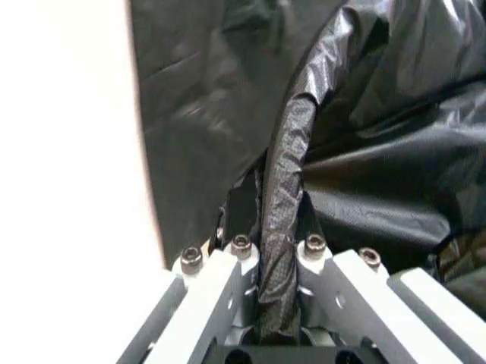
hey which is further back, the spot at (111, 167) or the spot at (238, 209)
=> the spot at (111, 167)
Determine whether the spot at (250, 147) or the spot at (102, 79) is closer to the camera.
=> the spot at (102, 79)
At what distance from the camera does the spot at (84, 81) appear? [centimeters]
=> roughly 21.1 cm
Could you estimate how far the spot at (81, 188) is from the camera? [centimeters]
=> roughly 22.8 cm
